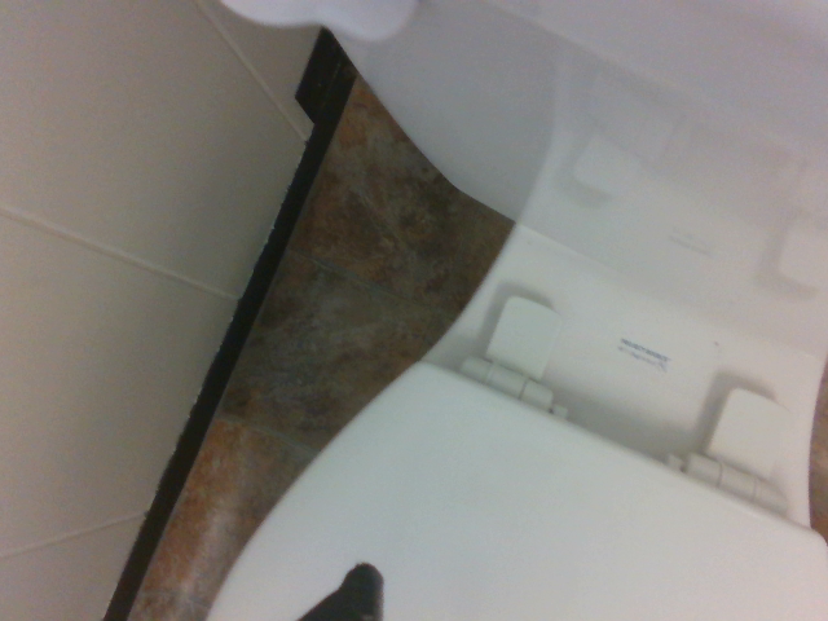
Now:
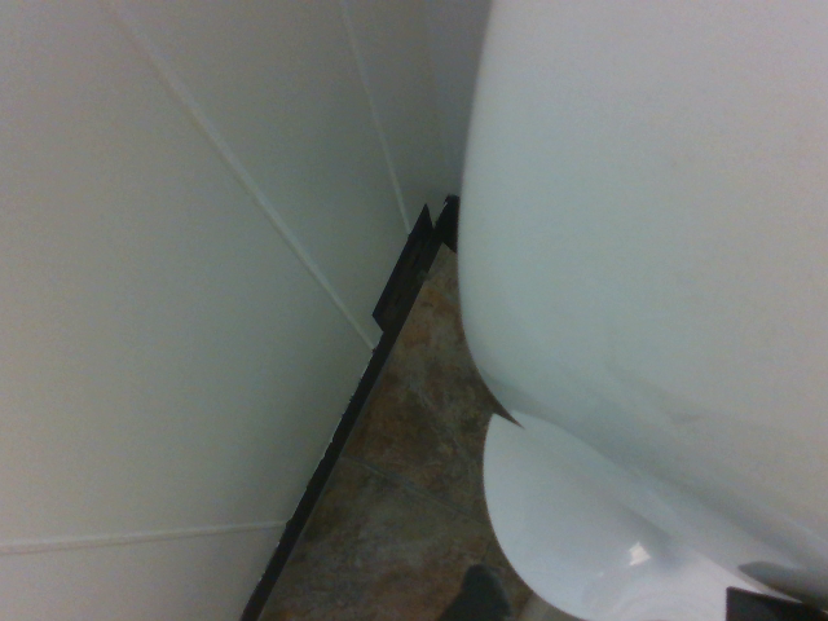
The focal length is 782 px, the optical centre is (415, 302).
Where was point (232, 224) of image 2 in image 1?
out of view
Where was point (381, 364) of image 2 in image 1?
[318, 161]
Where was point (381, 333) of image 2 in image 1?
[311, 124]
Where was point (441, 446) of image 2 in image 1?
[383, 241]
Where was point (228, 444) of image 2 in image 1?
[147, 177]
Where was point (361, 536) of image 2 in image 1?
[314, 323]
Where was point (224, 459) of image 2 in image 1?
[146, 193]
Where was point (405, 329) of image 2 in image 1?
[342, 131]
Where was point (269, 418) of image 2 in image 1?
[191, 168]
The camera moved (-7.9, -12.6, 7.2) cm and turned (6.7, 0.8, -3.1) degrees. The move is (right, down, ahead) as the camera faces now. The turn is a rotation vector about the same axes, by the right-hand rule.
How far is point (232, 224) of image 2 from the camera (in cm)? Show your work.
In image 1: out of view, so can't triangulate
Depth by eye ≈ 38.7 cm
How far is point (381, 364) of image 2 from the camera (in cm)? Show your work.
In image 1: (318, 161)
Lens distortion: small
Corrected for the turn = (318, 161) rotated by (-6.7, -0.8, 3.1) degrees = (314, 248)
Parallax in y = 248 - 364 = -116 px
Pixels from centre = 248 - 302 = -54 px
Depth = (focal length * move down - pixels from centre * move ahead) / parallax = (782 * (-12.6) - (-54) * 7.2) / (-116) = (-9853.2 - (-388.8)) / (-116) = -9464.4 / (-116) = 81.6 cm
